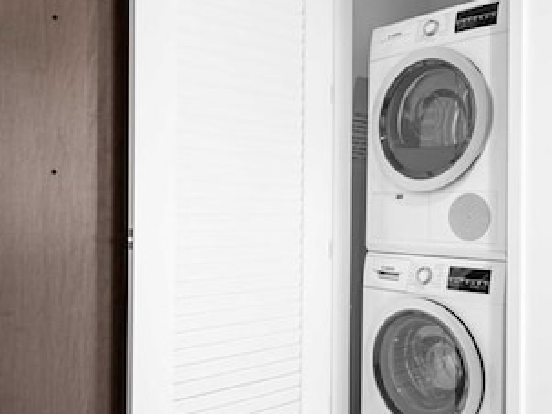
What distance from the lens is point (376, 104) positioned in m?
2.41

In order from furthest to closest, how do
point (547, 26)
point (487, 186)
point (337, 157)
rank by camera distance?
point (337, 157) > point (487, 186) > point (547, 26)

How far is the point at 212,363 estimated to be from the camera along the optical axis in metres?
2.09

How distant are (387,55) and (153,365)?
1403mm

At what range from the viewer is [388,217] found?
2.40 m

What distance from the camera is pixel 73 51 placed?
1.97 m

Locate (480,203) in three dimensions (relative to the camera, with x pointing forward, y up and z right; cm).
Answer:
(210, 1, 70)

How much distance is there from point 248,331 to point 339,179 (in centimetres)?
74

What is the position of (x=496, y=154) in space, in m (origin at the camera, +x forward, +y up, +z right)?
(2.04, 0.18, 0.74)

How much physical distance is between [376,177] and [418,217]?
9.9 inches

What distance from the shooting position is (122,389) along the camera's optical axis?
2073 mm

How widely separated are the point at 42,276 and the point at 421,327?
1289 mm

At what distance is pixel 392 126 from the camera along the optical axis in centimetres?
236

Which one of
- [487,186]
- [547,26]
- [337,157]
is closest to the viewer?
[547,26]

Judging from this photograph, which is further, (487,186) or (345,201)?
(345,201)

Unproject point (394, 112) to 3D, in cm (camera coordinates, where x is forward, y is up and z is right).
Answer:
(237, 36, 46)

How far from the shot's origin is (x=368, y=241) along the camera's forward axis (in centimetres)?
248

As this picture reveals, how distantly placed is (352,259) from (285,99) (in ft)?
2.78

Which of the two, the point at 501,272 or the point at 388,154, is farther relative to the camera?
the point at 388,154

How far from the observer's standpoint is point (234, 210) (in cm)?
214

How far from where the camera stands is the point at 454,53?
2145mm

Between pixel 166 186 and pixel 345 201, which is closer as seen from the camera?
pixel 166 186

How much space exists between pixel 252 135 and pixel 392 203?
0.61m
